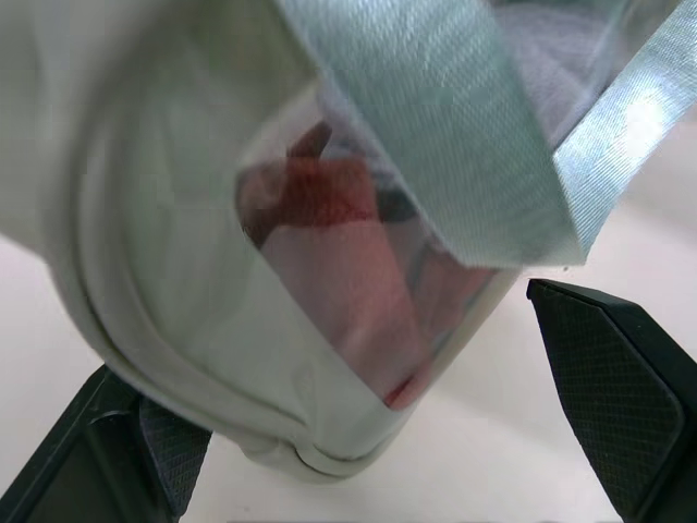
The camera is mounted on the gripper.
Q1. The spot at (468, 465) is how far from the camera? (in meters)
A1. 0.131m

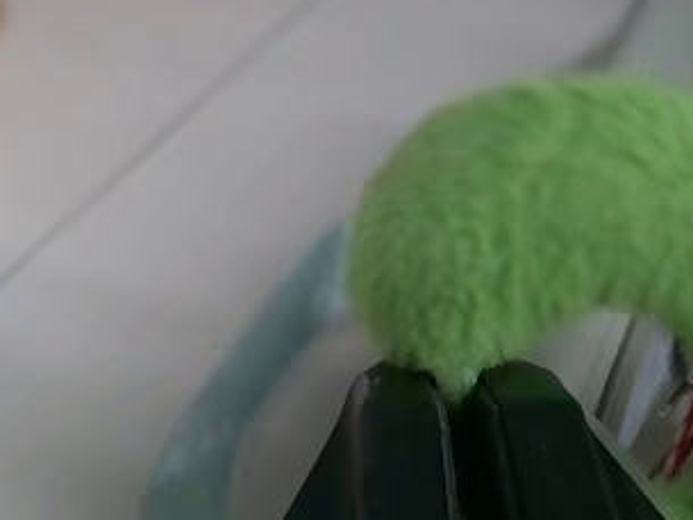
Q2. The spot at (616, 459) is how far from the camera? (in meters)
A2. 0.073m

